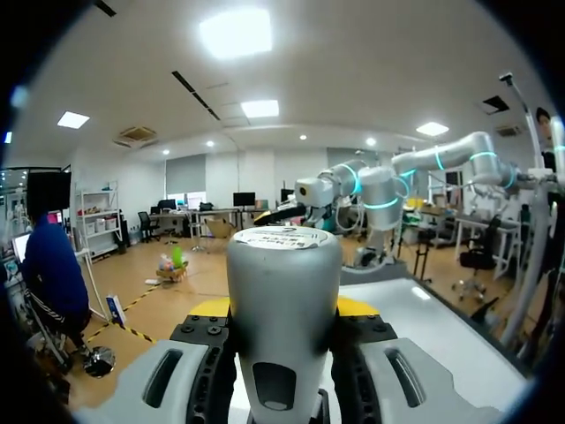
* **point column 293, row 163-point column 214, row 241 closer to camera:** Point column 214, row 241
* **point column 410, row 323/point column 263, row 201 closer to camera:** Point column 410, row 323
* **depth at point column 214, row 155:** 493 centimeters
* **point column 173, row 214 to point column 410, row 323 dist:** 535 centimeters
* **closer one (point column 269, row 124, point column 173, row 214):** Point column 269, row 124
